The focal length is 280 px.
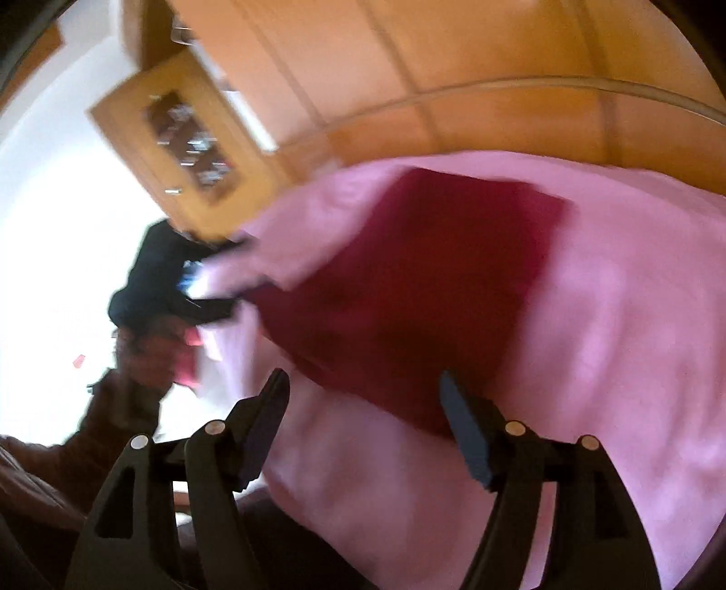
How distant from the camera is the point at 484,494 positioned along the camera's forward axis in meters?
0.14

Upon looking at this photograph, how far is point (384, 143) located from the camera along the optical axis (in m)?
0.67

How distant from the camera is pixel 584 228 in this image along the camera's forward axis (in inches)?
8.41

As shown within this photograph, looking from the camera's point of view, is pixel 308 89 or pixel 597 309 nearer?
pixel 597 309

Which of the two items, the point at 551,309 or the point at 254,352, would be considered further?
the point at 254,352

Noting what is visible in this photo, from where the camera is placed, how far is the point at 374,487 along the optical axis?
0.599 feet

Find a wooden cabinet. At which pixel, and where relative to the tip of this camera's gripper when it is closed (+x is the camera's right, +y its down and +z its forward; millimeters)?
[182,132], offset (-1440, -1422, 1494)

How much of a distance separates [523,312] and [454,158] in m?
0.36

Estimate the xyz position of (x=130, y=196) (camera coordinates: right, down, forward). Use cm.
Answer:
(-178.2, -82.7, 152.4)

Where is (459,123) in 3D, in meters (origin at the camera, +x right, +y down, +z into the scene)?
(0.214, -0.383, 0.481)

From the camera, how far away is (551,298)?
19.9 cm

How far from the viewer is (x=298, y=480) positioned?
0.21 meters

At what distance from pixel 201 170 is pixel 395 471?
2382mm

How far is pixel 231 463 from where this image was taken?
64 mm

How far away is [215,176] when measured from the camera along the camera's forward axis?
6.147 feet

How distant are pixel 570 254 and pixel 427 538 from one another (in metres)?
0.27

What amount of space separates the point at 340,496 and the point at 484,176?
1.455 feet

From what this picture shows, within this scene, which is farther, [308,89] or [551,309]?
[308,89]
